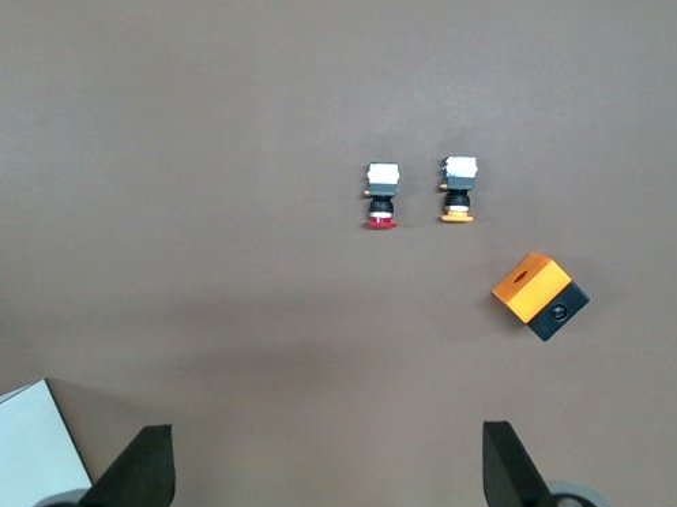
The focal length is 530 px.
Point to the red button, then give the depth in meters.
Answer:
[382,195], 0.625 meters

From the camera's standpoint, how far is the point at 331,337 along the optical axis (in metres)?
0.679

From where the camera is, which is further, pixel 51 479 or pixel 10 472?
pixel 51 479

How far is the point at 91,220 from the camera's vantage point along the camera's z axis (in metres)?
0.676

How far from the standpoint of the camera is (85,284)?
68.7cm

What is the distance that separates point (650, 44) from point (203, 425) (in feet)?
2.419

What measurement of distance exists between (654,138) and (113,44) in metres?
0.673

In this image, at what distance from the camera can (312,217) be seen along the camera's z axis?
660mm

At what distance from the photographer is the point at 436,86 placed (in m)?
0.630

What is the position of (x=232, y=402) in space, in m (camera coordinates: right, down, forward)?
(-0.138, 0.194, 0.697)

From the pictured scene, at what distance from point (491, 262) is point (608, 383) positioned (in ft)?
0.731

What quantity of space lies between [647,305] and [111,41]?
0.746m

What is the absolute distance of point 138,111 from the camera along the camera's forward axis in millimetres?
656

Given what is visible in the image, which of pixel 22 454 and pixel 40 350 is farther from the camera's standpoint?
pixel 40 350

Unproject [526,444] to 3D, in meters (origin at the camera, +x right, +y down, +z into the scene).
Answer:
(0.247, 0.251, 0.684)

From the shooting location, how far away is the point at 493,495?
13.5cm

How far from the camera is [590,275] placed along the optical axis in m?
0.650

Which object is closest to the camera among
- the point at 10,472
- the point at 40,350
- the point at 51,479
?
the point at 10,472
